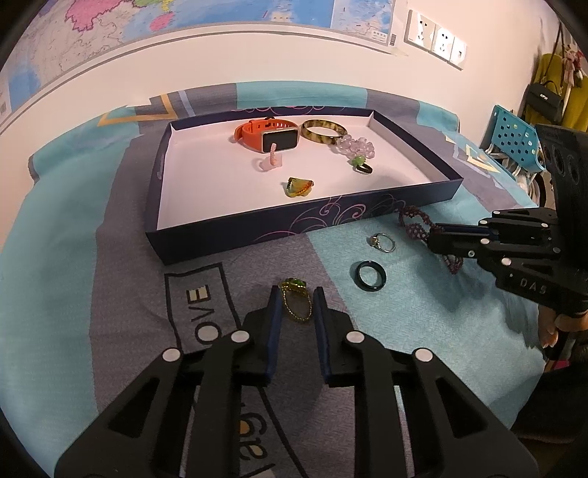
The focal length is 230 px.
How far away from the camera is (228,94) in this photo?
11.61 inches

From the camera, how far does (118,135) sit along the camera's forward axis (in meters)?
0.26

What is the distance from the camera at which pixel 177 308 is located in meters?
0.12

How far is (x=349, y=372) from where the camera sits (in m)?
0.07

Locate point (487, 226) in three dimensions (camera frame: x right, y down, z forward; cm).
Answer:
(15.3, -0.9, 13.1)

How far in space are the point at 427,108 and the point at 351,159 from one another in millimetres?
414

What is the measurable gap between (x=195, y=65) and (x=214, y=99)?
7.2 cm

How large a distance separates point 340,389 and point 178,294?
0.351 feet

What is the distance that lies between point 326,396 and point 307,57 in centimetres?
44.7

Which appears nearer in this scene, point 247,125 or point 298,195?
point 298,195

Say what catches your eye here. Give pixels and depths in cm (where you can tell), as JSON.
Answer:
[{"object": "orange watch", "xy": [268, 138], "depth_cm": 21.4}, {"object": "pink ring", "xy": [270, 161]}, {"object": "dark green ring", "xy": [371, 276]}, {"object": "green stone", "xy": [294, 300], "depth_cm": 12.9}, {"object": "thin silver ring", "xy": [383, 242]}, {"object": "green-stone ring", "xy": [362, 163]}]

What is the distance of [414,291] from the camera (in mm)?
140

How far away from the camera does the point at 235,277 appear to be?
0.14 m

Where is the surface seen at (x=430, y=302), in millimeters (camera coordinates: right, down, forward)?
(96, 46, 135)

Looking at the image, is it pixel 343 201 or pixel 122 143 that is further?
pixel 122 143

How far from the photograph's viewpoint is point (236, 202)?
0.572 feet

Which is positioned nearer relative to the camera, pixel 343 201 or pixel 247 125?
pixel 343 201

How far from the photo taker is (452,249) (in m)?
0.14
